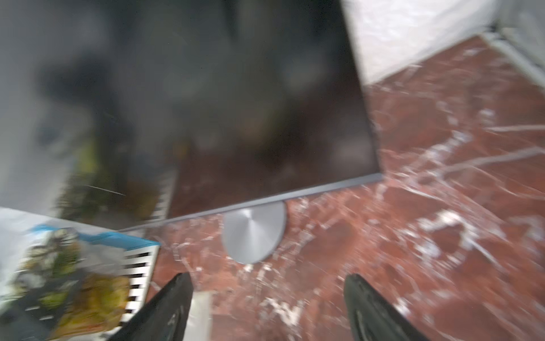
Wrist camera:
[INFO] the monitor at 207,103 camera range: 5.7 inches
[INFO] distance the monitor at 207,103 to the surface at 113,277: 30.6 inches
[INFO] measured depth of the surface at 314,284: 14.1 inches
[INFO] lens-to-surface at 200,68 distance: 4.8 inches
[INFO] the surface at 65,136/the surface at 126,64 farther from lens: the surface at 65,136
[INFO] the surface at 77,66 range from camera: 4.7 inches
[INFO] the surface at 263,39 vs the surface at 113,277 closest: the surface at 263,39
